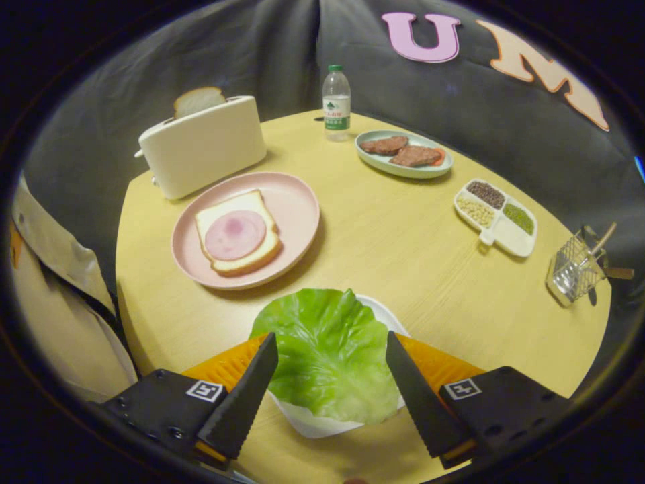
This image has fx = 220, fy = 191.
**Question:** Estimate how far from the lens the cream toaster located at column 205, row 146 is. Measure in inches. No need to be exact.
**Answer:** Approx. 12 inches.

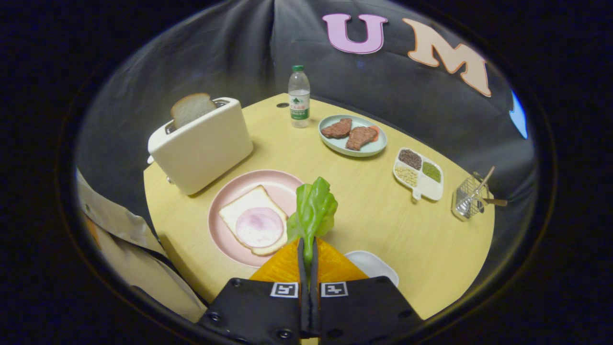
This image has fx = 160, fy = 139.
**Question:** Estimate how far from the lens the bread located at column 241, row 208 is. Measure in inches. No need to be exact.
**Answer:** Approx. 10 inches.

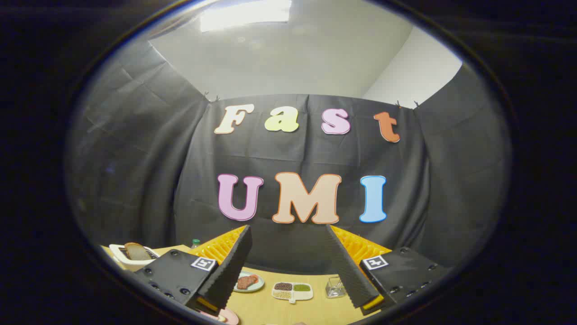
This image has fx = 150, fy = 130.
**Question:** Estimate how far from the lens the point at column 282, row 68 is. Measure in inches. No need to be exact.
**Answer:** Approx. 61 inches.

